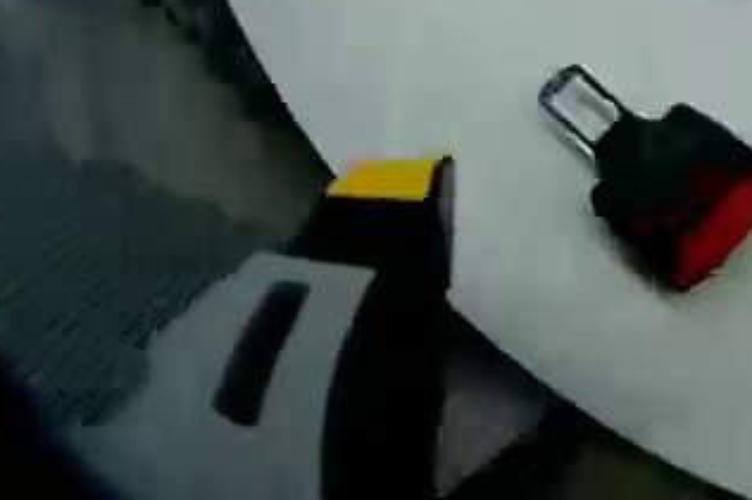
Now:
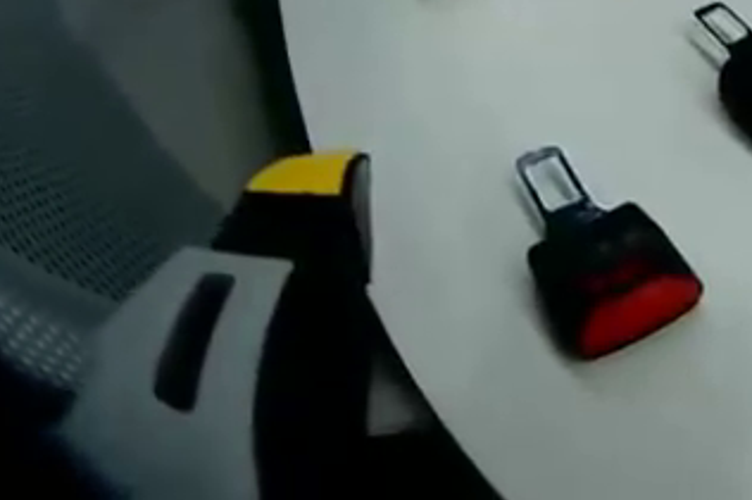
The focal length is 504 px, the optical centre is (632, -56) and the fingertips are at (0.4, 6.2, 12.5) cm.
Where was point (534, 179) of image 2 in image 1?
[565, 110]
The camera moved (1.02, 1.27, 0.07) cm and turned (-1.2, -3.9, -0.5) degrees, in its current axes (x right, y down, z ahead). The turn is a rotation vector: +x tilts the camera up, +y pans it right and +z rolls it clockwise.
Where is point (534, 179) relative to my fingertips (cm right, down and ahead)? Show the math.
Same point in image 1: (565, 110)
Lens distortion: too large to triangulate
Estimated depth ≈ 19.6 cm
Right of the camera ≈ -4.2 cm
Down from the camera ≈ 10.0 cm
Offset = (right, down, depth) − fingertips = (-4.2, 10.0, 19.6) − (0.4, 6.2, 12.5) = (-4.6, 3.8, 7.1) cm
Would the fingertips close on that exact spot? no
